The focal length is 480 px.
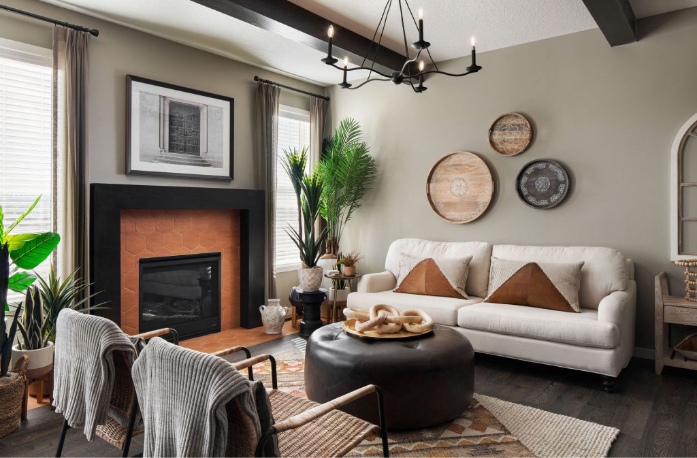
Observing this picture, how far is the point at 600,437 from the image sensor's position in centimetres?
240

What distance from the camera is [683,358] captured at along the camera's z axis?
11.3ft

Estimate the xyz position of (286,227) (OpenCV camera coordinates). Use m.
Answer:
(-0.70, -0.02, 5.34)

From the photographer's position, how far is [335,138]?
204 inches

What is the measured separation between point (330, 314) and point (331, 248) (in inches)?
30.1

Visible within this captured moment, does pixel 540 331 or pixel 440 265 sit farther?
pixel 440 265

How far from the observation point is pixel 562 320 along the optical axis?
3186mm

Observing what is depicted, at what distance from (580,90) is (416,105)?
1.57 meters

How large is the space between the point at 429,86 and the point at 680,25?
2096 mm

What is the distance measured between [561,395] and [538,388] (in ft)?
0.52

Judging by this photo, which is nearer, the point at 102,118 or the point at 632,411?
the point at 632,411

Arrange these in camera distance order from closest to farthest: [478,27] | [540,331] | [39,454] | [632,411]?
[39,454] → [632,411] → [540,331] → [478,27]

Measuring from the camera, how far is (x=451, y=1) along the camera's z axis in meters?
3.39

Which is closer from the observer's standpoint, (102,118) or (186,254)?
(102,118)

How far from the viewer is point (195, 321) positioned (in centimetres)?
444

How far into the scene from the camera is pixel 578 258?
3.76 meters

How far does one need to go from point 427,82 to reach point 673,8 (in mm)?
2095

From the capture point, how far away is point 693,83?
351 centimetres

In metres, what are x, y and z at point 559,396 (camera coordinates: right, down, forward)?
(1.33, 1.05, 2.99)

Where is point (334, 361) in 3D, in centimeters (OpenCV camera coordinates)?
(-7, 70, 250)

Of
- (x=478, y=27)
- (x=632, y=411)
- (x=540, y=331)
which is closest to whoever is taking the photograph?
(x=632, y=411)

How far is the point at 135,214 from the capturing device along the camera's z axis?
3.97 metres

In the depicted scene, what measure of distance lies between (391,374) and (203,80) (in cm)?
331
